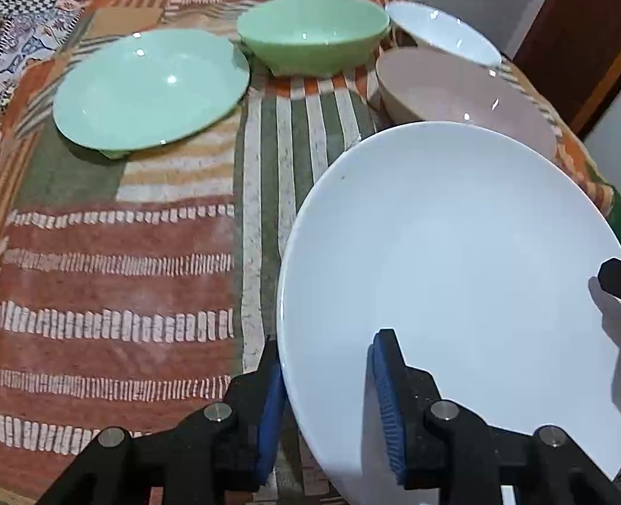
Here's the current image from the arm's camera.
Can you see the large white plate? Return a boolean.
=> True
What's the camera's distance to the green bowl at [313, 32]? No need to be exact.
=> 330 mm
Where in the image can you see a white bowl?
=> [442, 32]
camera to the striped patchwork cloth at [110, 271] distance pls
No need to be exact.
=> 193 mm
